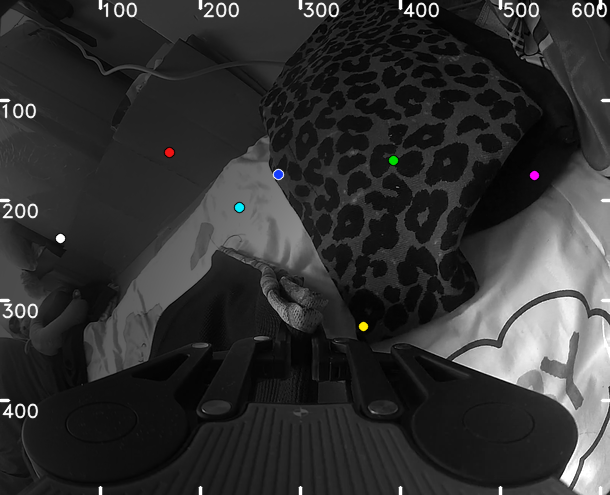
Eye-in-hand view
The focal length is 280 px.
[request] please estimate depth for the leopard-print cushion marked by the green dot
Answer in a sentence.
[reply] In camera coordinates, the leopard-print cushion marked by the green dot has a depth of 0.154 m.
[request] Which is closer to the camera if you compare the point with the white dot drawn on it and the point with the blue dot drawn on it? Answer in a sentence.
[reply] Out of the point with the white dot drawn on it and the point with the blue dot drawn on it, closest to the camera is the point with the blue dot drawn on it.
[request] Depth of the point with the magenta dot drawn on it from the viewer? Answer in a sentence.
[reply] In this image, the depth of the point with the magenta dot drawn on it is roughly 0.135 m.
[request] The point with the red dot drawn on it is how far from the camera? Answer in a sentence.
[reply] Relative to the camera, the point with the red dot drawn on it sits at a depth of 0.441 m.
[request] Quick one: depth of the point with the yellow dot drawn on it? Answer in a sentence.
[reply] In camera coordinates, the point with the yellow dot drawn on it has a depth of 0.196 m.
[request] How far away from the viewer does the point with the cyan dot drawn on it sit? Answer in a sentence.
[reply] Measured from the camera, the point with the cyan dot drawn on it is 0.369 m away.
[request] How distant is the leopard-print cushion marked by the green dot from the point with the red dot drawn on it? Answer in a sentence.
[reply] The distance from the point with the red dot drawn on it to the leopard-print cushion marked by the green dot is 0.426 m.
